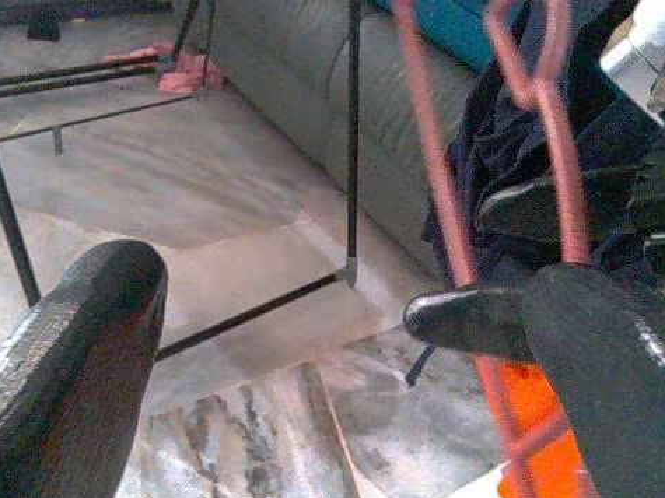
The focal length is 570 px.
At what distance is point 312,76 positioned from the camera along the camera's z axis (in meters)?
1.07

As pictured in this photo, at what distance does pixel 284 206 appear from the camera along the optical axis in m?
1.18

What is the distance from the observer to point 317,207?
1194 mm

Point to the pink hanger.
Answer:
[534,190]

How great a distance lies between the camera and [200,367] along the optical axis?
2.950 ft

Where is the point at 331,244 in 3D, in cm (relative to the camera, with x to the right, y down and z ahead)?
(-0.3, -1.0, 113.3)

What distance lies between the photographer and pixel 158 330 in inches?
3.97

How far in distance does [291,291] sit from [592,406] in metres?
0.92

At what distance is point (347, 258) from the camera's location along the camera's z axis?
3.482 ft

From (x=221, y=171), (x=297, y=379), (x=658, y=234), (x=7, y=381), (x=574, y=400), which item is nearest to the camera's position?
(x=7, y=381)

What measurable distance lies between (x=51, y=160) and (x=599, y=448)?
1.21 m

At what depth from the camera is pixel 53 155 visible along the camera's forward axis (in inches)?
44.14

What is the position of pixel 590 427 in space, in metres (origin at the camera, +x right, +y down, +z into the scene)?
(0.038, 0.026, 0.085)

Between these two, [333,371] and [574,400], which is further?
[333,371]

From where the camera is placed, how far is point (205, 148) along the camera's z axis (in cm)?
123.3

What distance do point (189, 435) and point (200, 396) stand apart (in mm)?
65

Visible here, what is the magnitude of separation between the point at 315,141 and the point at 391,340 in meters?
0.44

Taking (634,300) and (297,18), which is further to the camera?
(297,18)
